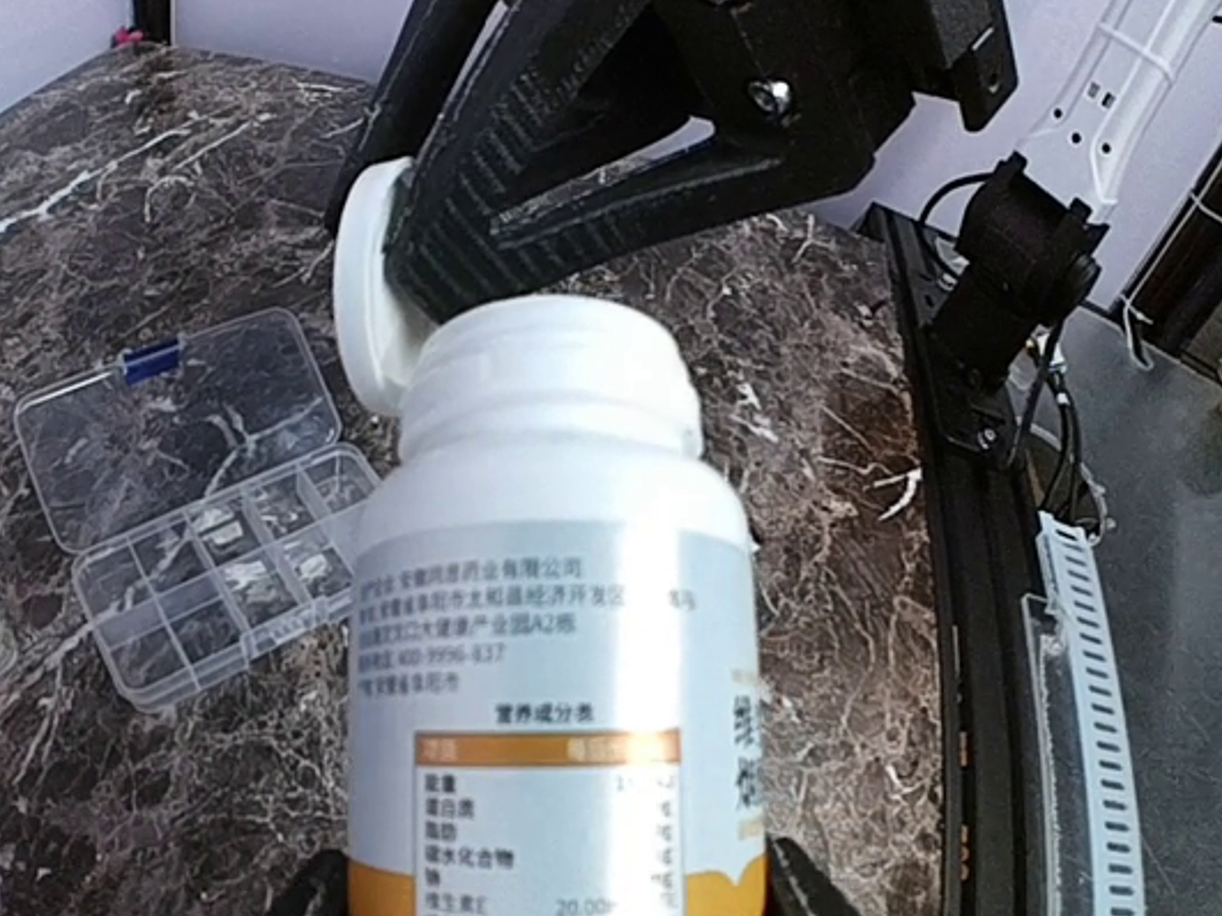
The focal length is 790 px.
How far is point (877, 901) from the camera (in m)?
0.249
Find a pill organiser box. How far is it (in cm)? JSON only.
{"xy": [194, 472], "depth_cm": 31.5}
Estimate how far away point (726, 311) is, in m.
0.470
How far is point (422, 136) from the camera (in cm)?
13.1
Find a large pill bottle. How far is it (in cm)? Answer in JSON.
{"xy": [555, 790], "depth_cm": 6.6}
